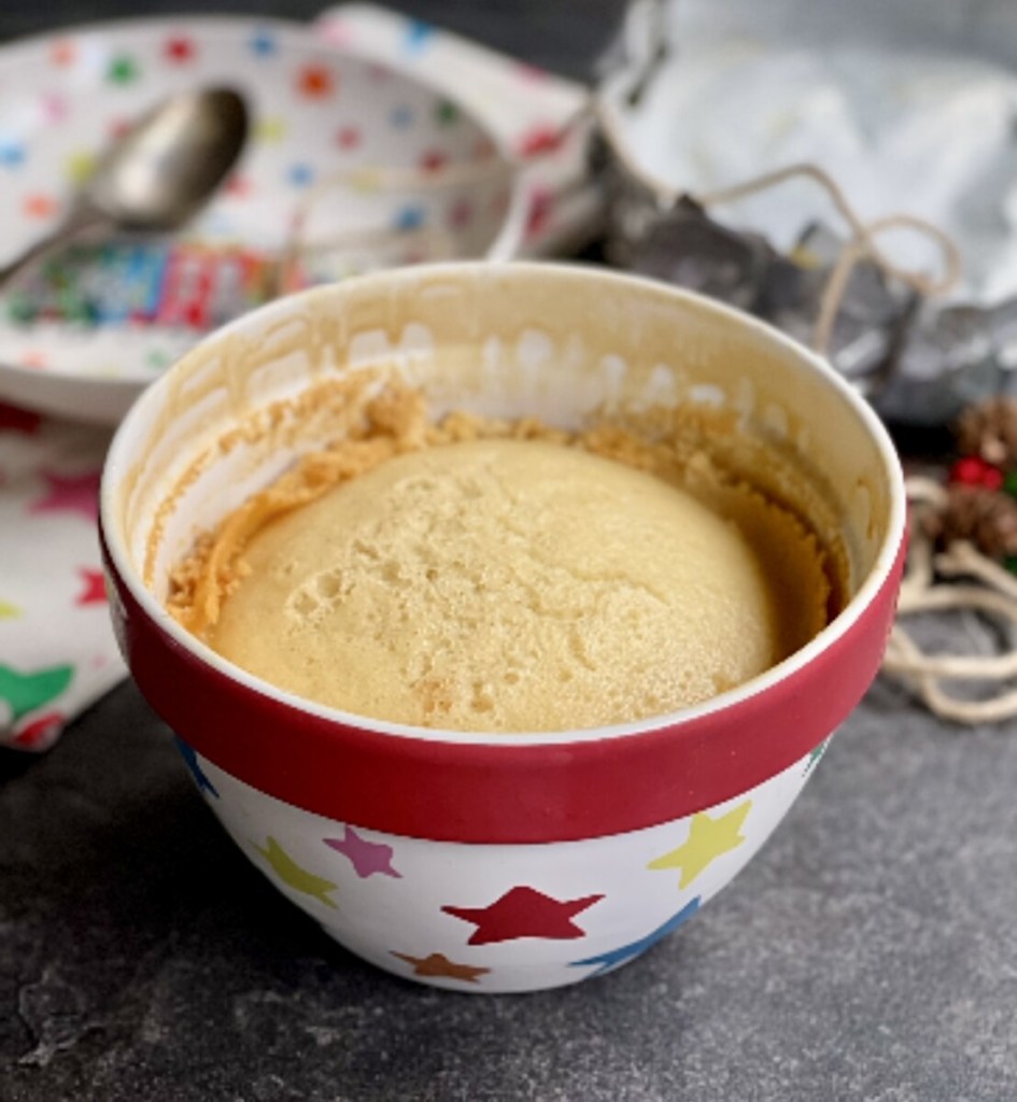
- What's the distance to the spoon bowl near (x=171, y=161) from the camera position in meters?
= 0.686
- Need to know if the surface at (x=279, y=387) is further from the camera than the surface at (x=234, y=734).
= Yes
- Need depth of the surface at (x=641, y=451) from the camera. In meters, please.
= 0.463
- camera to the surface at (x=249, y=639) distance pls
In meters, please.
= 0.405
